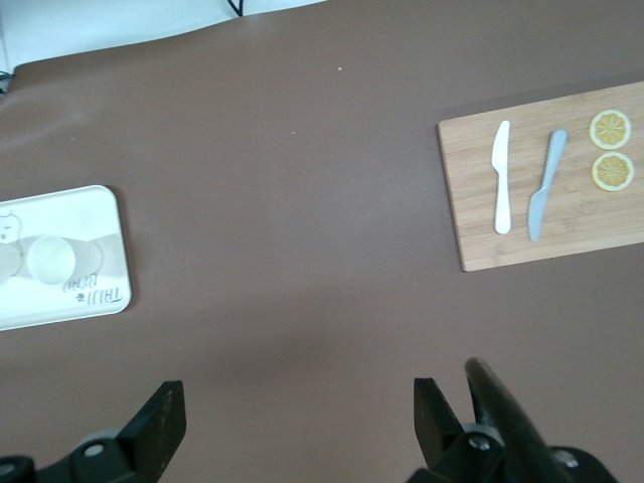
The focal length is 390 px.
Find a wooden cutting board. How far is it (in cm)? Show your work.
Location: (565, 243)
Edges: (539, 102), (567, 254)
Span in pixels = √((567 - 539)² + (254 - 102)²) = 155 px
Physical span ≈ 23.8 cm
Depth = focal length × physical span / span in pixels = 390 × 23.8 / 155 = 59.9 cm
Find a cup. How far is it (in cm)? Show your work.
Location: (50, 259)
Edges: (64, 238), (64, 282)
Span in pixels = 282 - 238 = 44 px
Physical span ≈ 6.7 cm
Depth = focal length × physical span / span in pixels = 390 × 6.7 / 44 = 59.4 cm
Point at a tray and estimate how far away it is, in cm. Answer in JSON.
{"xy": [29, 306], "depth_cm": 67.4}
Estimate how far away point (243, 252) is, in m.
0.647
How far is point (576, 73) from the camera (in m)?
0.600
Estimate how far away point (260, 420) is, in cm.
65.0
